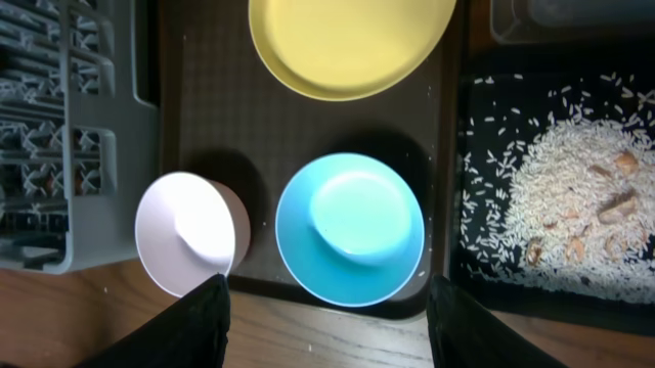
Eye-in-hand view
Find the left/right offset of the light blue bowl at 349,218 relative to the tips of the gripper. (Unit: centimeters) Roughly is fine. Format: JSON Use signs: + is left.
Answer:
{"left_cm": -2}
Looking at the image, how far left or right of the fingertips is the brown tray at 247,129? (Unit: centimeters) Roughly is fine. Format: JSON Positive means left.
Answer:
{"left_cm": 8}
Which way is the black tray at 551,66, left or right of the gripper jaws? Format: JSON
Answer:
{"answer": "right"}
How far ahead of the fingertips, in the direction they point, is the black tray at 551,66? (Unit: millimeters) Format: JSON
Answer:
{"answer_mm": 193}
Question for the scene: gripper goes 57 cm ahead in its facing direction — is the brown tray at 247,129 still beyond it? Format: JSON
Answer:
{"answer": false}
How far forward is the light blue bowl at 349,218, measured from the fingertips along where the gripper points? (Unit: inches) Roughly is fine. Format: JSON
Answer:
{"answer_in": 7}
